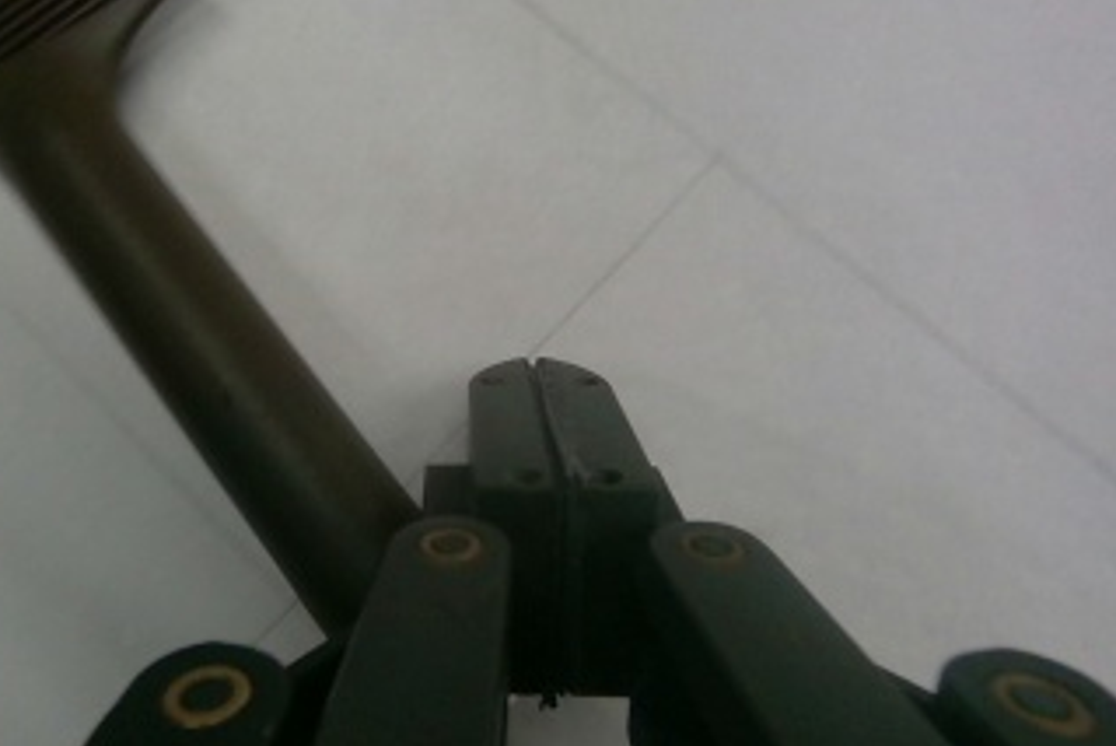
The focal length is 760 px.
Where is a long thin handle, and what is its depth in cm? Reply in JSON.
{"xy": [320, 495], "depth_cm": 8.8}
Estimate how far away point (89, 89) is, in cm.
10.3
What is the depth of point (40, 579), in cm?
11.4
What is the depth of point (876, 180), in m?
0.114
